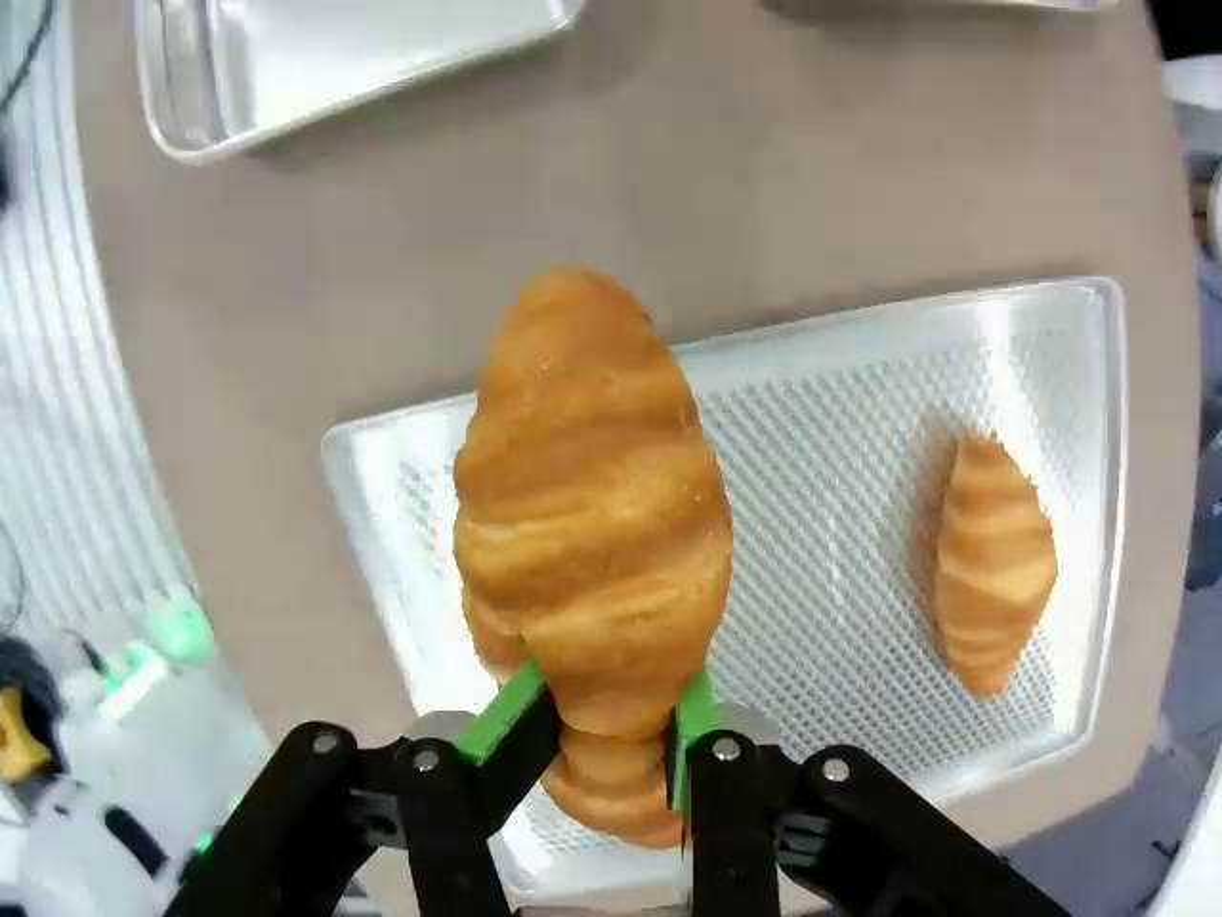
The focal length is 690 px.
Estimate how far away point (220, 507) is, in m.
0.318
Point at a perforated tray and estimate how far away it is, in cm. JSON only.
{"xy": [833, 419], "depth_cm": 31.2}
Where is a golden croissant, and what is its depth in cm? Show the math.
Pixel: (592, 530)
Edges: (457, 557), (730, 557)
Size in pixels = 730 − 457 = 273 px
True size ≈ 4.9 cm
Distance = focal length × true size / size in pixels = 690 × 4.9 / 273 = 12.4 cm
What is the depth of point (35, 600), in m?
0.492
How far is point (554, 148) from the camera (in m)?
0.273
